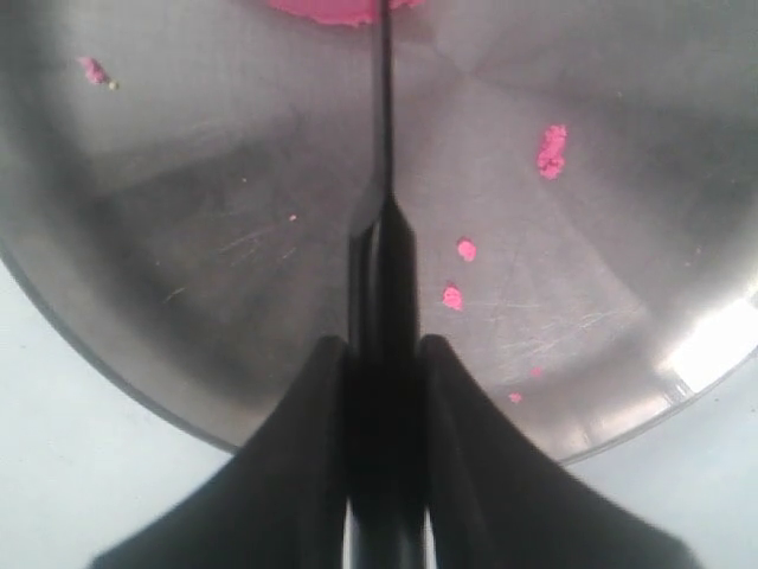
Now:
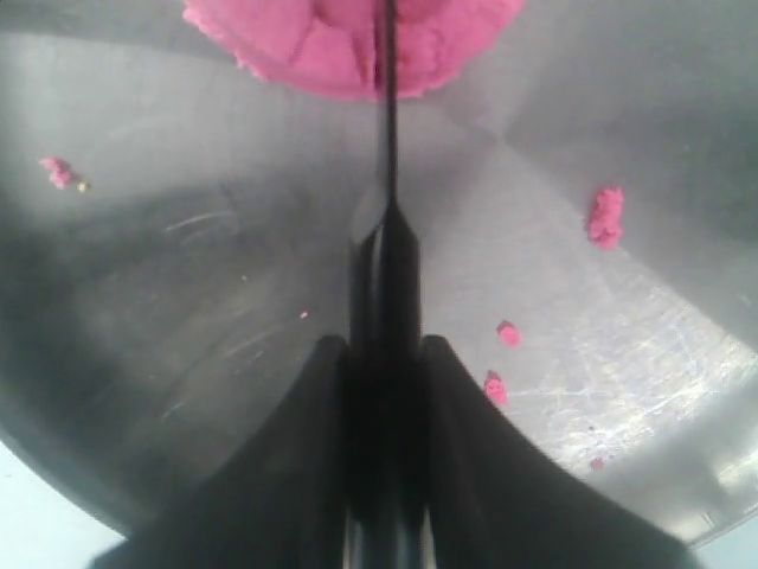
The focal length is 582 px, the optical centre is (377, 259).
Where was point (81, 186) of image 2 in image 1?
[111, 85]
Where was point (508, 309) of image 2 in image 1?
[467, 227]
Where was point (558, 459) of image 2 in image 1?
[504, 365]
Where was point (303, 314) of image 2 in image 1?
[292, 217]
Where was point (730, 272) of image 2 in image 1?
[653, 206]
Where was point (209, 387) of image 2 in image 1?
[207, 276]
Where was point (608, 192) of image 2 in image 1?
[554, 128]
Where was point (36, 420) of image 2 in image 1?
[56, 289]
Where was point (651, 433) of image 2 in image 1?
[585, 346]
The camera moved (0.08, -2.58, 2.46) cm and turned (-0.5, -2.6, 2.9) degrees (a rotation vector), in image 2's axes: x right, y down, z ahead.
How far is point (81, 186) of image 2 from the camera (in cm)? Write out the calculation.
In image 1: (111, 85)
Lens distortion: small
Without the rotation = (111, 85) rotated by (0.5, 2.6, -2.9) degrees = (133, 96)
Disparity in y = 96 - 186 = -90 px
Pixels from centre = 96 - 259 = -163 px
Depth = (focal length × move down - pixels from centre × move ahead) / disparity = (582 × (-2.58) - (-163) × 2.46) / (-90) = (-1501.56 - (-400.98)) / (-90) = -1100.58 / (-90) = 12.2 cm
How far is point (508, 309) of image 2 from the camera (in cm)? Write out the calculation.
In image 1: (467, 227)
Lens distortion: small
Without the rotation = (467, 227) rotated by (0.5, 2.6, -2.9) degrees = (492, 216)
Disparity in y = 216 - 309 = -93 px
Pixels from centre = 216 - 259 = -43 px
Depth = (focal length × move down - pixels from centre × move ahead) / disparity = (582 × (-2.58) - (-43) × 2.46) / (-93) = (-1501.56 - (-105.78)) / (-93) = -1395.78 / (-93) = 15.0 cm
